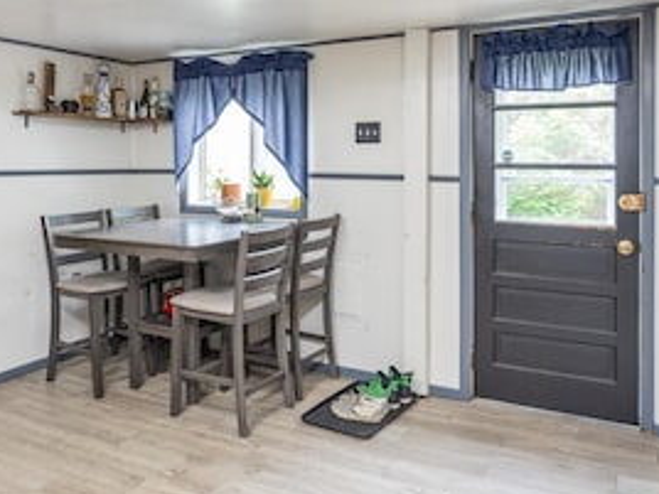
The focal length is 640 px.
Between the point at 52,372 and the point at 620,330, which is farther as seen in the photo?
the point at 52,372

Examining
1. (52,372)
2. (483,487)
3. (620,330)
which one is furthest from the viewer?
(52,372)

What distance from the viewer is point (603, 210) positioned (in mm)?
3185

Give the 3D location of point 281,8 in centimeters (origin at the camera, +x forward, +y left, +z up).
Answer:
(292, 23, 115)

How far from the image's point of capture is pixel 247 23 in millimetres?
3262

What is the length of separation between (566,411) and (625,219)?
1.04 m

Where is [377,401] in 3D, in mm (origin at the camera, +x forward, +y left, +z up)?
(3418, -254, -774)

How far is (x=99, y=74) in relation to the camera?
169 inches

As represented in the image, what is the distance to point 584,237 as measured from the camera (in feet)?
10.6

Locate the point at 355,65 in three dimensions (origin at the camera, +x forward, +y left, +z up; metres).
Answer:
(3.71, -0.16, 1.11)

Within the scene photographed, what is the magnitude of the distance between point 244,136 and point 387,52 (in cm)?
122

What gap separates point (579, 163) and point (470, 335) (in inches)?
43.0

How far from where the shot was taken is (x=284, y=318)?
351cm

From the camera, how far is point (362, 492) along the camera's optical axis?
2669 millimetres

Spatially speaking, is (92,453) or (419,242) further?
(419,242)

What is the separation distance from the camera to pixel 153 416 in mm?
3412

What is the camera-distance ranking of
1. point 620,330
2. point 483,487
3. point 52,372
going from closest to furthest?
point 483,487, point 620,330, point 52,372

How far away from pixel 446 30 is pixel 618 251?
145cm

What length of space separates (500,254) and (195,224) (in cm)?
188

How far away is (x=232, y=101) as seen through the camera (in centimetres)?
417

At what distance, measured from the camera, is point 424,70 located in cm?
340

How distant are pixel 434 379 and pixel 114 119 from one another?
2699 mm

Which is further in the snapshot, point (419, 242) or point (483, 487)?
point (419, 242)
